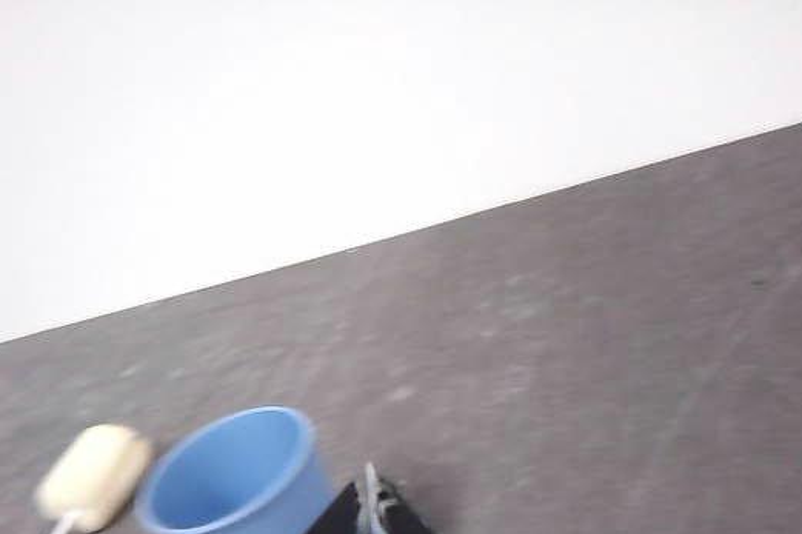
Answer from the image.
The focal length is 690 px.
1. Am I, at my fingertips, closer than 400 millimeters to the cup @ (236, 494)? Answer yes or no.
Yes.
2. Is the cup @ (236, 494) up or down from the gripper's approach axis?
Down.
